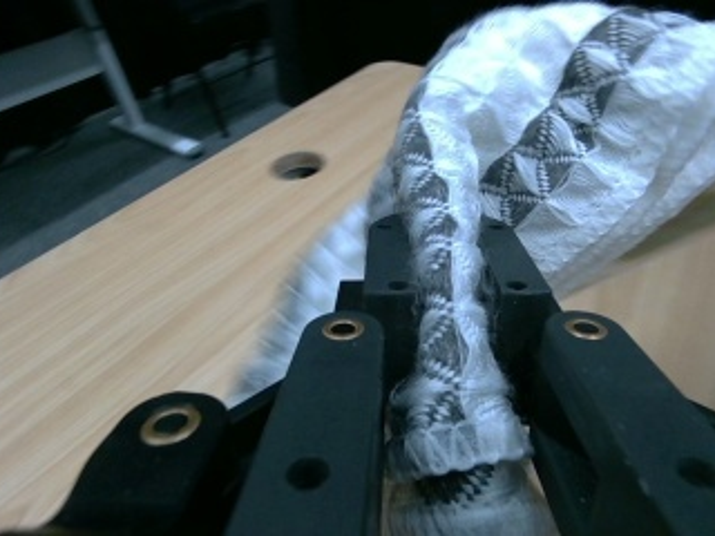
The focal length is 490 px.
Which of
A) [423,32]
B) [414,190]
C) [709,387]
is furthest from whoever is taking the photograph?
[423,32]

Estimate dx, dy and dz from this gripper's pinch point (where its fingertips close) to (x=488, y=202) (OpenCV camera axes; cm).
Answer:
(1.5, -2.0, 1.9)

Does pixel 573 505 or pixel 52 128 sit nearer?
pixel 573 505

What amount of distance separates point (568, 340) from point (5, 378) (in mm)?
337

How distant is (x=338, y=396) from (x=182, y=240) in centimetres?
35.0

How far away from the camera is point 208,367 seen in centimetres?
29.2

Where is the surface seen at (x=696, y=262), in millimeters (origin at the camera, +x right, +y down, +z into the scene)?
(230, -4, 307)

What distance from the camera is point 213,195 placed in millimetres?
428

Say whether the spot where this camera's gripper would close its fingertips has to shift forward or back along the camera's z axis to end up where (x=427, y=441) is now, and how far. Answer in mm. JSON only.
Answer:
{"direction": "back", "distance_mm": 36}

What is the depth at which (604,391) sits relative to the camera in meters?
0.060

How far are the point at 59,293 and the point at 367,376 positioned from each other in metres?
0.355

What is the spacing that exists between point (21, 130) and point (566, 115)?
2.147 meters

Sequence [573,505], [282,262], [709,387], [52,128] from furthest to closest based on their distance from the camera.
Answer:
1. [52,128]
2. [282,262]
3. [709,387]
4. [573,505]

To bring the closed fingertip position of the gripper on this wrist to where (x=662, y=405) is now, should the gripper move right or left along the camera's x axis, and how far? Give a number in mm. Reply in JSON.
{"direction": "right", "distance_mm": 17}

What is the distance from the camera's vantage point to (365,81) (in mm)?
576

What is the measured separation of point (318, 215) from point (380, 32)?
1.247 m

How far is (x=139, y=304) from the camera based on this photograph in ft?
1.109

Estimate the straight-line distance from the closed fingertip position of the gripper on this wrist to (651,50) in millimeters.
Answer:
79

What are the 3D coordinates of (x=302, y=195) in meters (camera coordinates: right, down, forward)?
(-0.044, -0.061, 0.413)

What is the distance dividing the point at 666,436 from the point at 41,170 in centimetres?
212.5

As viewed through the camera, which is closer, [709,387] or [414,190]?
[414,190]

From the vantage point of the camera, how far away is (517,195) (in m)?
0.126

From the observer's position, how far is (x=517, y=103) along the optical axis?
0.426 ft

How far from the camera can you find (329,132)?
48.9 centimetres

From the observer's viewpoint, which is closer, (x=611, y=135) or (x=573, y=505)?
(x=573, y=505)

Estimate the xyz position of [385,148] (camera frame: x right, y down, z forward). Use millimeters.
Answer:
(27, -113, 457)

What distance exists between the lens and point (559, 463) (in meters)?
0.069
